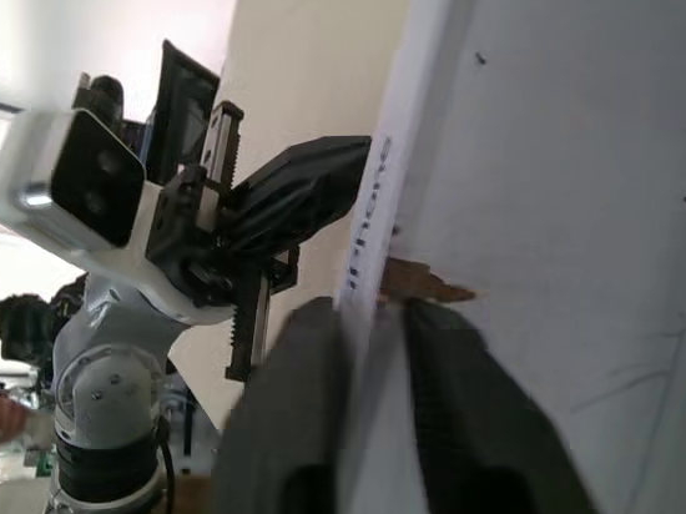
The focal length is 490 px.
Question: Give me the range from the camera to the spot at x=374, y=242. Report lengths in millimeters. Digits only.
Answer: 84

Question: Identify whichever of the spot at x=667, y=421 and the spot at x=458, y=404 lies farther from the camera.
Answer: spot at x=667, y=421

Question: How much distance separates the camera from the spot at x=323, y=177? Report lengths in millimeters. Digits only.
Answer: 161

Question: Seen from the camera, which is farther off, the spot at x=124, y=285 or the spot at x=336, y=144?
Answer: spot at x=124, y=285

Question: Along the viewing direction, how far away is the spot at x=111, y=334? Report lengths in millimeters. Digits only.
Answer: 236

Question: Length of the straight line joining the spot at x=458, y=404 and the spot at x=336, y=144? Report lengths in millimeters. Digits only.
Answer: 116

Question: Find the real distance, not the image one, between the spot at x=374, y=242 and the spot at x=111, y=334. Report lengths in millimeters. Digits only.
Answer: 197

